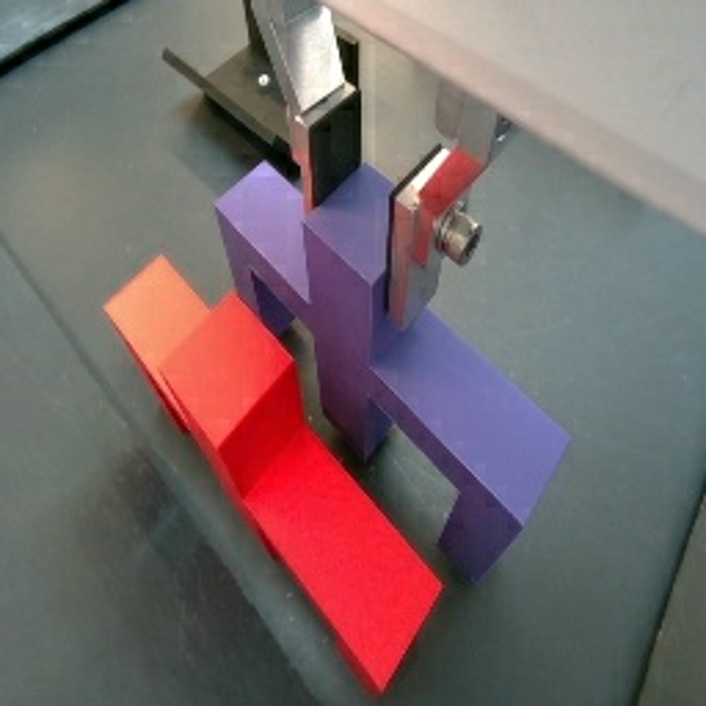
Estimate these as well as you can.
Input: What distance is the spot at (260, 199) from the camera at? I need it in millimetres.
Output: around 204 mm
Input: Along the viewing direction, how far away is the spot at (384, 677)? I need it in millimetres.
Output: around 124 mm
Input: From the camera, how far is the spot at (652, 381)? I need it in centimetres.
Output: around 23.9 cm
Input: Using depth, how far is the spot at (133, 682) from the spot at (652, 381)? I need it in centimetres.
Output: around 27.4 cm
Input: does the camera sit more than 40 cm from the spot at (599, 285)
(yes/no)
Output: no
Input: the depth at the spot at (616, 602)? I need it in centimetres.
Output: around 19.4 cm
